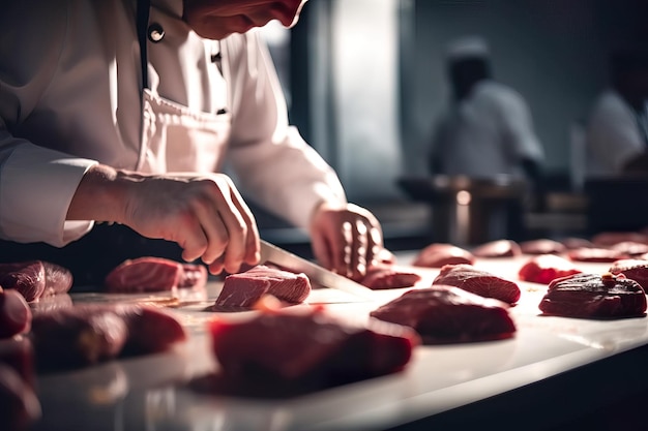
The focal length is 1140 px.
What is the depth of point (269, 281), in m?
1.709
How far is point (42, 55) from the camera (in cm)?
188.4
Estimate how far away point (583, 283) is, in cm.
166.4
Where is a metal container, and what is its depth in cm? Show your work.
Location: (471, 207)
Edge pixels: (399, 184), (523, 215)
Apparent span = √((523 - 399)² + (215 - 184)²) = 128 px
Actual span ≈ 35.4 cm
Distance from the camera = focal length × actual span / apparent span = 1140 × 35.4 / 128 = 315.3 cm
